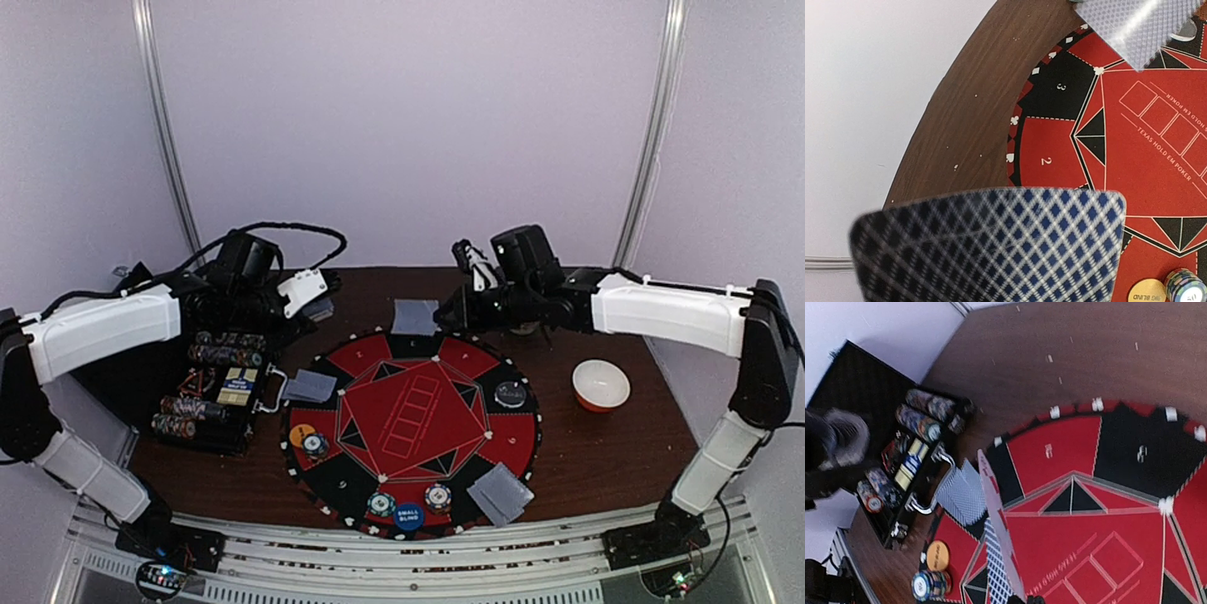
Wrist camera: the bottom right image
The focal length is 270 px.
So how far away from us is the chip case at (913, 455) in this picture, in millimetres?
about 466 mm
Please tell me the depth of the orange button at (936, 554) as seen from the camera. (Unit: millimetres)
about 366 mm
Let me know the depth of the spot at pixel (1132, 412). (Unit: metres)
about 0.285 m
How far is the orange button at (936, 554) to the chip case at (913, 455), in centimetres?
about 18.7 cm
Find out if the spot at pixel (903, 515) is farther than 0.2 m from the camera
yes
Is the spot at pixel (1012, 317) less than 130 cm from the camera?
yes
